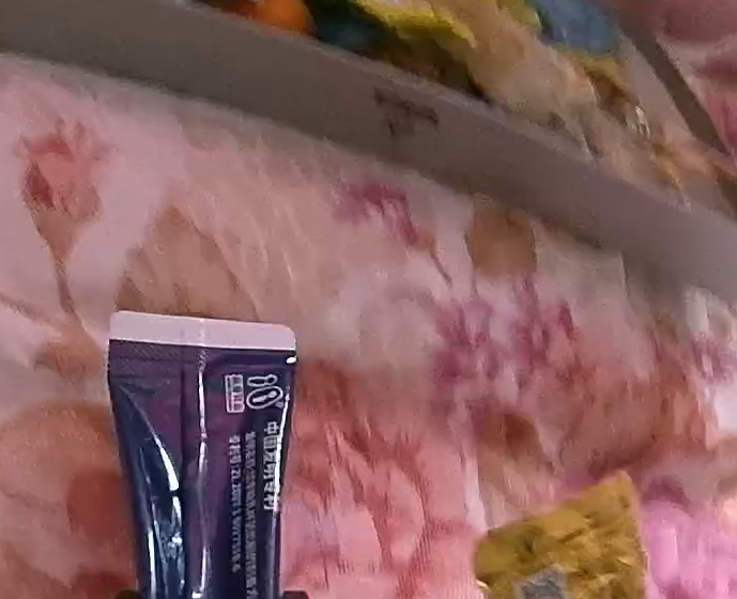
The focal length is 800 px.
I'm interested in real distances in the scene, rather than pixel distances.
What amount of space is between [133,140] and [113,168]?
14 millimetres

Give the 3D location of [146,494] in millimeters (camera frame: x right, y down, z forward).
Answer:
(-42, 37, 144)

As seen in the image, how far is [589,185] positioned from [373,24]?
0.097 m

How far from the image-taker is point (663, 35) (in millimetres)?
548

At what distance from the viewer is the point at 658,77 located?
17.45 inches

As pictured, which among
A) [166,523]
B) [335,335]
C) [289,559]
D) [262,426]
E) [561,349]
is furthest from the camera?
[561,349]

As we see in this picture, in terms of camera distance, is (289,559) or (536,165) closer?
(289,559)

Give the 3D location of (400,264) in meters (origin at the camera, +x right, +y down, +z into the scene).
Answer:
(0.011, -0.011, 0.258)

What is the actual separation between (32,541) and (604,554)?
5.48 inches

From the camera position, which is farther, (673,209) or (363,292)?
(673,209)

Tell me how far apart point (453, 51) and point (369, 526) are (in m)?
0.172

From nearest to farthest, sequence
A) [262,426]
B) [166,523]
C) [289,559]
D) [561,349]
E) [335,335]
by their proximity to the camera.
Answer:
[166,523]
[262,426]
[289,559]
[335,335]
[561,349]

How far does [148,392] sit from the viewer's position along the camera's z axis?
160 millimetres

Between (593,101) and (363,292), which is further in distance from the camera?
(593,101)

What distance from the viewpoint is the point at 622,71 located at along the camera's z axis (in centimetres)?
46.8

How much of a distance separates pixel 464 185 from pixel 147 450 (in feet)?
0.571

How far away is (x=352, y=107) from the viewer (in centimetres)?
26.3

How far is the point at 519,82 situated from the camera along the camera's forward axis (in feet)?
0.920

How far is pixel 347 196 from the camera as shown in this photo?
0.855 ft

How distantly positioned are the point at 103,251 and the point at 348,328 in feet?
0.256

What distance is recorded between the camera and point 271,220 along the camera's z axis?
24.1 centimetres

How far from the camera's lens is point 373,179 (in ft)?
0.886

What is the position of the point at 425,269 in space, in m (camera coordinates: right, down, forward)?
(0.019, -0.010, 0.262)
